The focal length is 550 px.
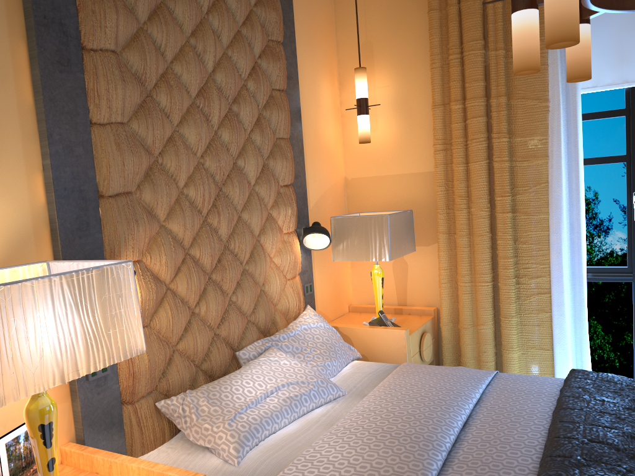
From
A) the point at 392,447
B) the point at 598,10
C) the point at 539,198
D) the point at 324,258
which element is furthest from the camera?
the point at 324,258

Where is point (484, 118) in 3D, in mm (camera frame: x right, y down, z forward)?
(1083, -855, 3575)

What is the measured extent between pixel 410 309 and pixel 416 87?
163cm

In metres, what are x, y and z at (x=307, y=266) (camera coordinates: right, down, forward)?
(-0.06, 0.12, 3.70)

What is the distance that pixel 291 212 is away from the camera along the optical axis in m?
3.43

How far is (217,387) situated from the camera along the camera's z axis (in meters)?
2.55

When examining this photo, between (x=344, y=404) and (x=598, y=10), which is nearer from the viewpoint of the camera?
(x=598, y=10)

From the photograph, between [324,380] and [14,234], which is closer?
[14,234]

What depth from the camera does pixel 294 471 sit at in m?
2.07

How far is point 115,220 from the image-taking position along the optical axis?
226 cm

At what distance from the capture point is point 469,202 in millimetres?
3714

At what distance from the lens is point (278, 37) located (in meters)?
3.36

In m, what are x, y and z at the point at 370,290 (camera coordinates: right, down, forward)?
(0.42, 0.33, 4.35)

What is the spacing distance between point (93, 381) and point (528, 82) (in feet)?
9.87

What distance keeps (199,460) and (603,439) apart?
1576mm

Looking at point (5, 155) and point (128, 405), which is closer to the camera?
point (5, 155)

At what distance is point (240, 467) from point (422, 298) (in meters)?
2.29

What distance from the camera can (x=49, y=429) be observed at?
163cm

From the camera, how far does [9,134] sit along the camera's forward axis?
6.44 feet

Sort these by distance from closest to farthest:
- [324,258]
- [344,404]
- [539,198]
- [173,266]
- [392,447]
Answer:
[392,447], [173,266], [344,404], [539,198], [324,258]

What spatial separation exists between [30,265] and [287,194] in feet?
5.86

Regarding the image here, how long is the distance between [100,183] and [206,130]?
693 mm

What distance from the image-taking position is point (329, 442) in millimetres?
2241
